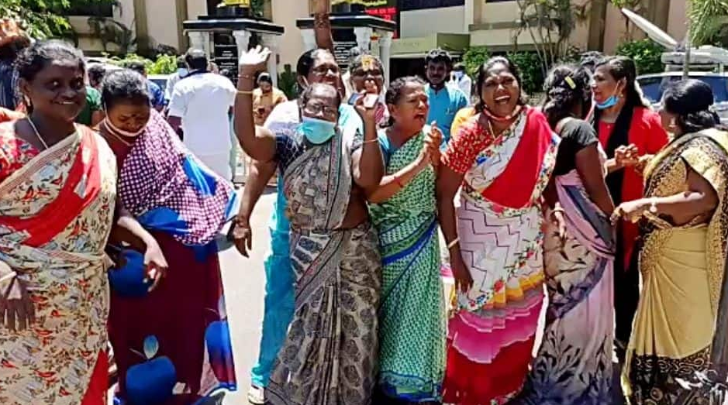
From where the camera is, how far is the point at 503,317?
2845 millimetres

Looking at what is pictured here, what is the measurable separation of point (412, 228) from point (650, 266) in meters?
1.04

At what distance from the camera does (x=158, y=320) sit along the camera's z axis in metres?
2.85

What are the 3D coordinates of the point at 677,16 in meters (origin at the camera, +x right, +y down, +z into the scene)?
(9.39, -5.57, 19.44)

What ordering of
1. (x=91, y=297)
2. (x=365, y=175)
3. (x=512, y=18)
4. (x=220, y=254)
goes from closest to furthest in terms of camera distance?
(x=91, y=297) → (x=365, y=175) → (x=220, y=254) → (x=512, y=18)

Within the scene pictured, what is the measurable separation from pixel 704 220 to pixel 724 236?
0.42 feet

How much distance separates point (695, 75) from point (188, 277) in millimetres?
9971

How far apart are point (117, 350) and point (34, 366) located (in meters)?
0.79

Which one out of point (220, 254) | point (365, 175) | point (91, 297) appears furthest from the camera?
point (220, 254)

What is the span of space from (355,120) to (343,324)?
87 cm

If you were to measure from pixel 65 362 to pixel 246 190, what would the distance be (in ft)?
3.33

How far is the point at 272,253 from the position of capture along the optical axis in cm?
296

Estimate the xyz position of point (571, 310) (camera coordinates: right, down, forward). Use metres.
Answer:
(0.93, 0.48, 2.90)

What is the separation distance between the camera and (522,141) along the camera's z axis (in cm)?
269

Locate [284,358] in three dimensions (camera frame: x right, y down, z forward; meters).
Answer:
(-0.34, 0.67, 2.81)

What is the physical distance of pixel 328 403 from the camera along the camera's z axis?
2.76 meters

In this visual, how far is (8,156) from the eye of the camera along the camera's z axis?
1880 mm

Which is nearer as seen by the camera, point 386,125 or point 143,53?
point 386,125

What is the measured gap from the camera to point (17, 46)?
3.63 m

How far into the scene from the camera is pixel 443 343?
115 inches

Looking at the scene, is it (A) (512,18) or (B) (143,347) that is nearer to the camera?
(B) (143,347)

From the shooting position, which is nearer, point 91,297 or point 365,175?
point 91,297

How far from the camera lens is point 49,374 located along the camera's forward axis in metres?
2.07
